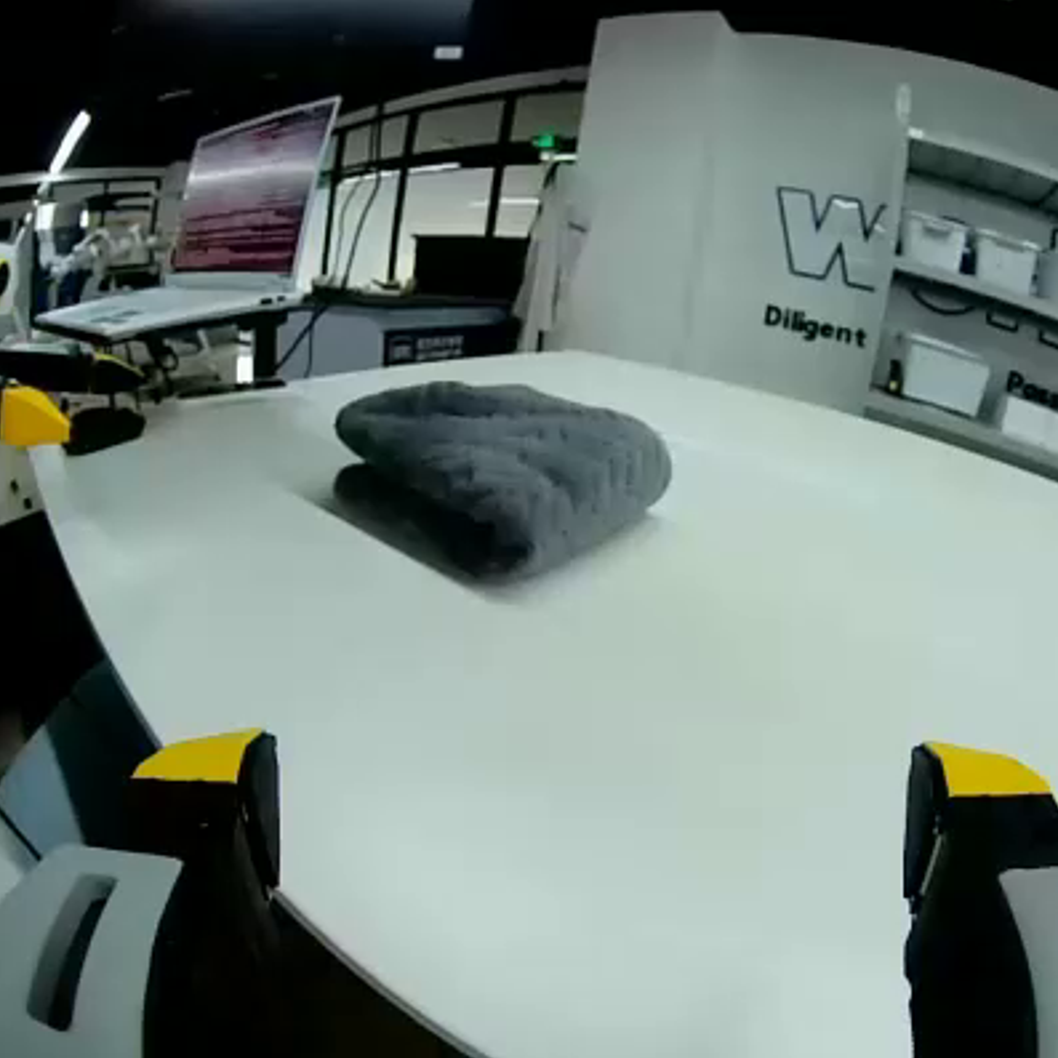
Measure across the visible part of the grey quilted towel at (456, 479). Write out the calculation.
Actual size ≈ 23.5 cm
Opposite edges: (341, 472), (663, 494)
Apparent size = √((663 - 341)² + (494 - 472)²) = 323 px
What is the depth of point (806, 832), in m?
0.17
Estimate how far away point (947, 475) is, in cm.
72.7
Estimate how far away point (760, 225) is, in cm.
255.7
